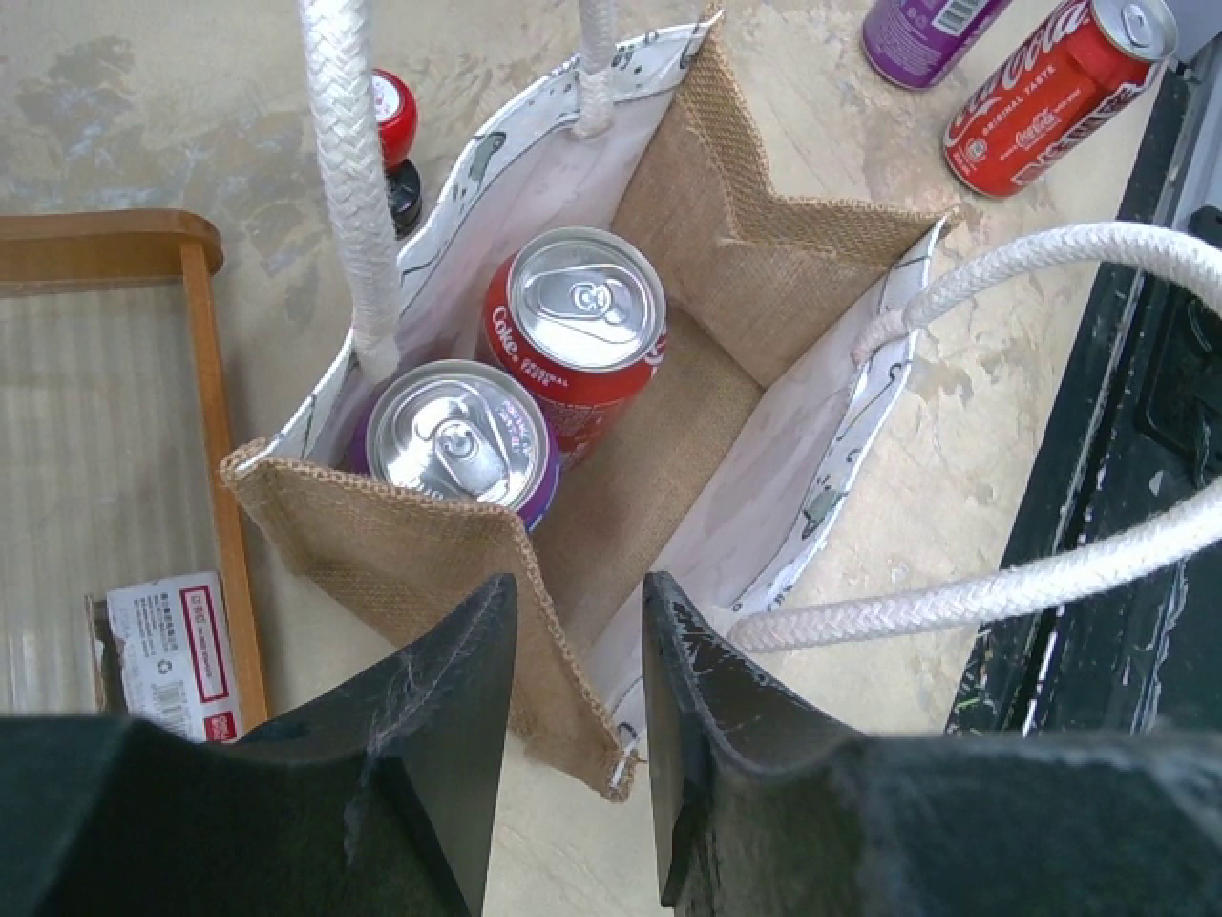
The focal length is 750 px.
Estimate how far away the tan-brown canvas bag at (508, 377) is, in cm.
27.3
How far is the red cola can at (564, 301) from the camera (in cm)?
25.0
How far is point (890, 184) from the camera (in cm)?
45.7
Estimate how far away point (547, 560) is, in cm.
33.6
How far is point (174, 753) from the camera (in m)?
0.036
